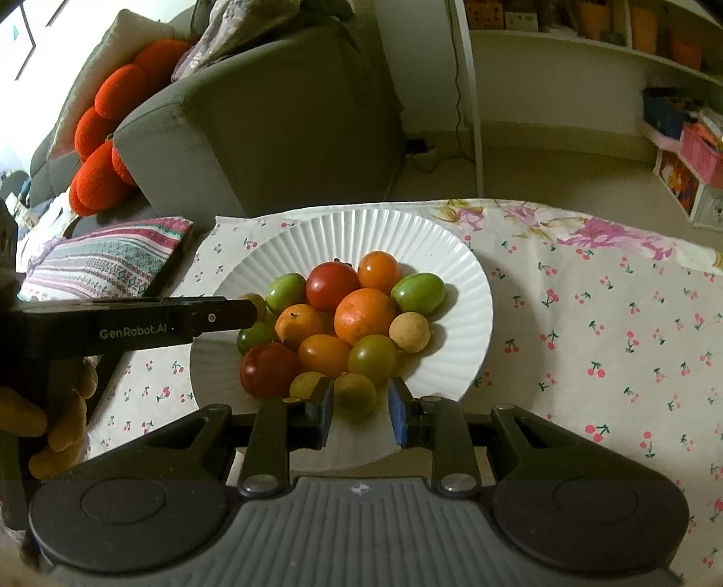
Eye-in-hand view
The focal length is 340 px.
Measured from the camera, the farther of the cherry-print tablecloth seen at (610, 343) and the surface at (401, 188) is the surface at (401, 188).
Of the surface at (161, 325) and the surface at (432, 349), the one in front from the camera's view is the surface at (161, 325).
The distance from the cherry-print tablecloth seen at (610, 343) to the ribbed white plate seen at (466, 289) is 121 millimeters.
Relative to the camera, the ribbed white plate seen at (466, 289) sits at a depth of 208 millimeters.
